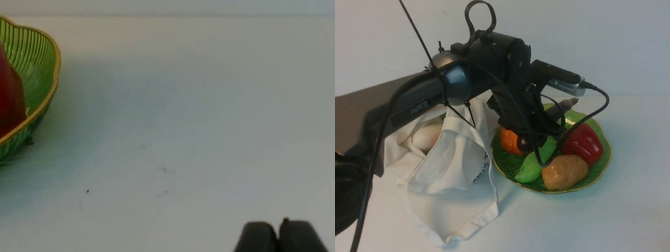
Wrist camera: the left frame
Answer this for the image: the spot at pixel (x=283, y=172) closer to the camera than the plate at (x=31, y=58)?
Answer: yes
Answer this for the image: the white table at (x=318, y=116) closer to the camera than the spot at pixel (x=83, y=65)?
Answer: yes
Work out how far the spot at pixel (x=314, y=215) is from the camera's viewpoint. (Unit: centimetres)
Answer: 33.9 centimetres
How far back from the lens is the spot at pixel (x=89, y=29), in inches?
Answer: 22.4 inches
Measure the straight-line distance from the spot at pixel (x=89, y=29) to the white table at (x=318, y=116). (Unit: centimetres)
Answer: 25.2 centimetres
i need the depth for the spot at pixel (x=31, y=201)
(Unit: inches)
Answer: 14.7 inches
